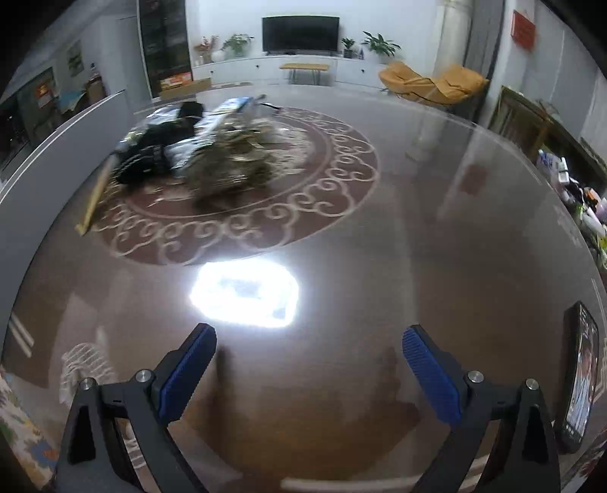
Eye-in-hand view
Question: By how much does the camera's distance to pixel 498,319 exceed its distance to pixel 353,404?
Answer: 2.5 centimetres.

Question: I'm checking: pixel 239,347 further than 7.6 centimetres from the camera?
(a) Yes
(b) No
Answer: (a)

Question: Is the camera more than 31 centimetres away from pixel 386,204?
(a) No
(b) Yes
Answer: (a)

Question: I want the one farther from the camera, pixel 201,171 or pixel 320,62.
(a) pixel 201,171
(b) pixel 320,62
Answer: (b)

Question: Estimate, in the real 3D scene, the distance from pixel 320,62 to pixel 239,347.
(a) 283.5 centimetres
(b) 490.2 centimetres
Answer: (a)

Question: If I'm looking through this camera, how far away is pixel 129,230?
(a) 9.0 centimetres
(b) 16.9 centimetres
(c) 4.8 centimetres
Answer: (b)

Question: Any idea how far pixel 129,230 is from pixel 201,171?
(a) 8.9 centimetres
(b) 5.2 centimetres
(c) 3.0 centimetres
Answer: (a)

